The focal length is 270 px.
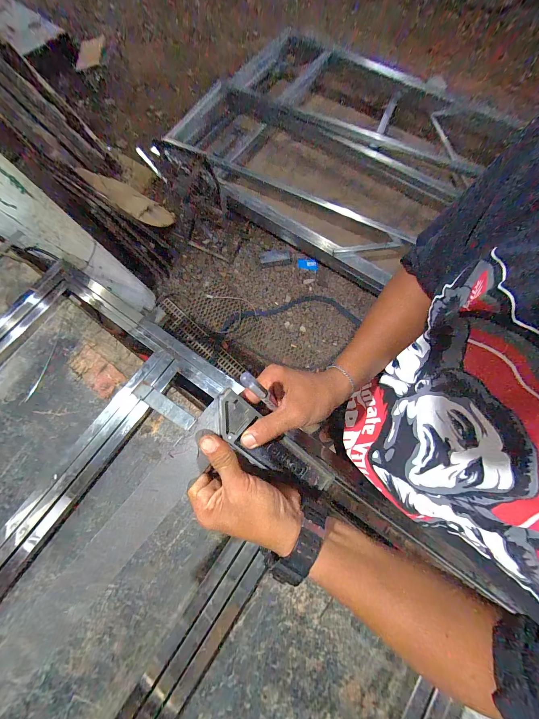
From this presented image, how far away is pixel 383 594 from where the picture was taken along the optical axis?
251 mm

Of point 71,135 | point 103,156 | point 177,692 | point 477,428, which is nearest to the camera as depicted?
point 477,428

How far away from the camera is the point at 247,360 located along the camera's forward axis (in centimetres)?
150.1

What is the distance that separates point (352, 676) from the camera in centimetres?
49.5

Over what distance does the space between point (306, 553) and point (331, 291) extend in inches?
59.94

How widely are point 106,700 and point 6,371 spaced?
0.713 m

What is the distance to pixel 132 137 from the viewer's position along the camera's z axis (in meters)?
2.158

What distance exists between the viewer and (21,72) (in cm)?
119.7

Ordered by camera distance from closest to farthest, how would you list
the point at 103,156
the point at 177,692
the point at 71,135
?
the point at 177,692
the point at 71,135
the point at 103,156

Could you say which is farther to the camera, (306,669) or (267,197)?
(267,197)

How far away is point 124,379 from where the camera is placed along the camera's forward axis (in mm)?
668

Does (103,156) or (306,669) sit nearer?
(306,669)

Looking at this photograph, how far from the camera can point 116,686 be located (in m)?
0.503

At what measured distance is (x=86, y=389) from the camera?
660 millimetres

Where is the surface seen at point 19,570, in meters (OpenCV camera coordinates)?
(-0.503, 0.425, 0.551)

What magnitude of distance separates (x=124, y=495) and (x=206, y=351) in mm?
970

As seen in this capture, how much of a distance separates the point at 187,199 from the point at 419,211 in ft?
4.401

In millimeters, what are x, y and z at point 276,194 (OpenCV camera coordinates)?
(42, -995, 1643)

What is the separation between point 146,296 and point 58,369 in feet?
2.817

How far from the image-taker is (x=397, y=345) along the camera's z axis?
0.349 m

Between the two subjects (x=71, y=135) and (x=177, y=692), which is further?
(x=71, y=135)

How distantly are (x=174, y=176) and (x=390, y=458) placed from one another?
143.4 centimetres

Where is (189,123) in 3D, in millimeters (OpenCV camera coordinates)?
(-487, -1433, 1656)
